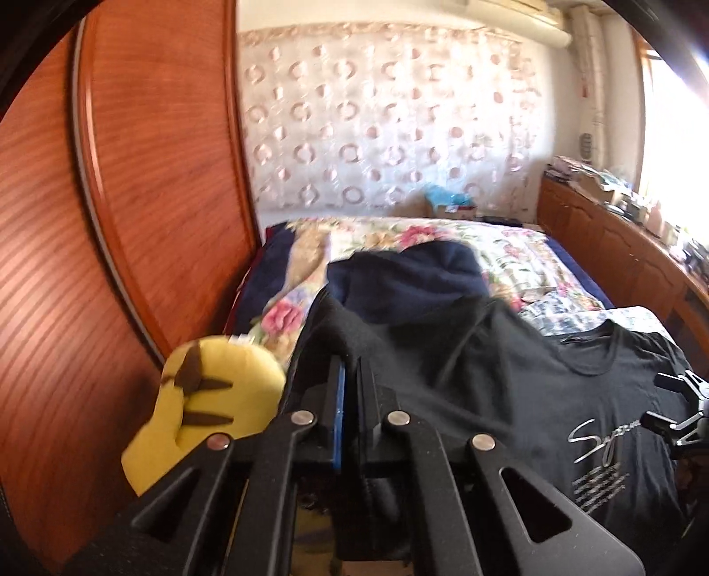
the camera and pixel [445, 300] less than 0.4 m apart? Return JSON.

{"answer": true}

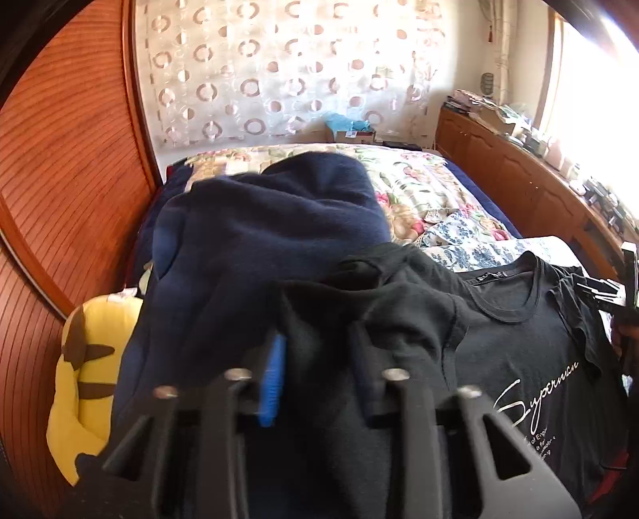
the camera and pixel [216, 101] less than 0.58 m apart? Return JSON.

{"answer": false}

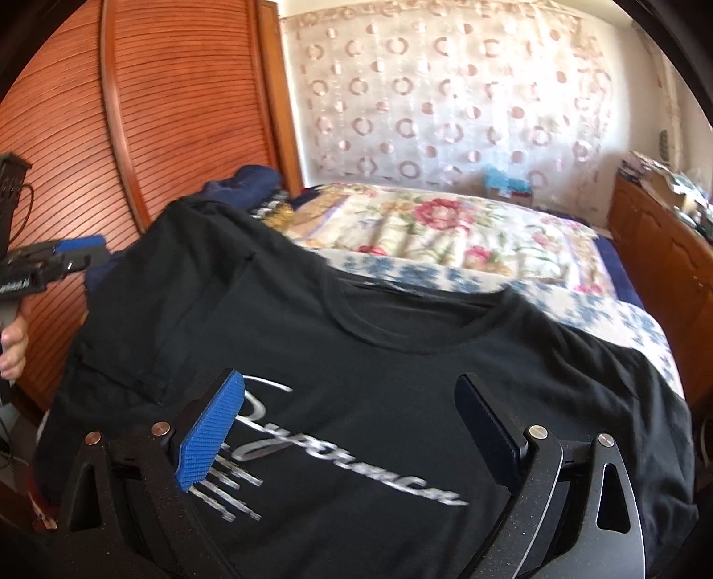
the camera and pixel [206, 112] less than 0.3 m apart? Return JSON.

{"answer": false}

